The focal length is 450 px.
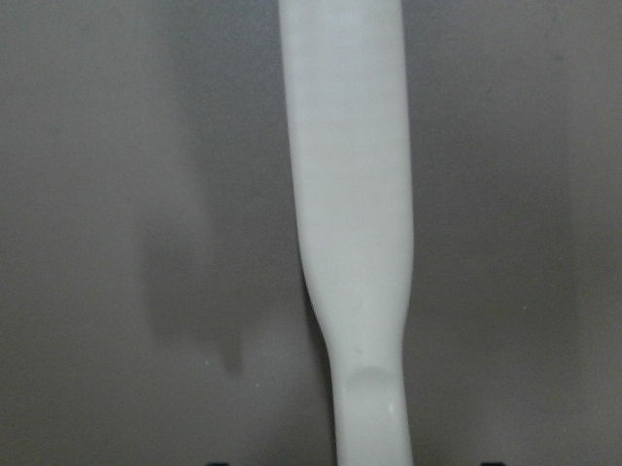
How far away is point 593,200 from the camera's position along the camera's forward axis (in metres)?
0.202

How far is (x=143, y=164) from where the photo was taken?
0.206m

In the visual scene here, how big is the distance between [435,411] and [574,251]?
0.318 ft

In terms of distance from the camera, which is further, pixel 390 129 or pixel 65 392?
pixel 65 392

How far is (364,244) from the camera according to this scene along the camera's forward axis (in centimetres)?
15.5

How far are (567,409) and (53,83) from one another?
28.1 cm

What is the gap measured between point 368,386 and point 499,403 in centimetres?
8.0

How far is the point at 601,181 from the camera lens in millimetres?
201

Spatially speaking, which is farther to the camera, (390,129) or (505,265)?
(505,265)

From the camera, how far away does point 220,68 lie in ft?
0.665

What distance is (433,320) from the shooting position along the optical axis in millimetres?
207

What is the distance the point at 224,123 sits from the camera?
204 mm

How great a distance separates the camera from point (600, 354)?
0.206 metres

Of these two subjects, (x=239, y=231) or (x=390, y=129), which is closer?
(x=390, y=129)

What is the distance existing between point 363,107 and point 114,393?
0.574 feet

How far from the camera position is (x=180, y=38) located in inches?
7.97

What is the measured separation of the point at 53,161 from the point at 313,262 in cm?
13.5

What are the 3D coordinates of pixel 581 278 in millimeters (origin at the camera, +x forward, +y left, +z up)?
(204, -123, -21)

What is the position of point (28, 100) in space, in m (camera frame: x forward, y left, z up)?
(0.206, 0.131, 0.060)

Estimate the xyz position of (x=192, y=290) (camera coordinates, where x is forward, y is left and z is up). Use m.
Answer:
(0.210, 0.056, -0.028)

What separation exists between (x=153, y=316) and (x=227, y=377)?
4.5cm
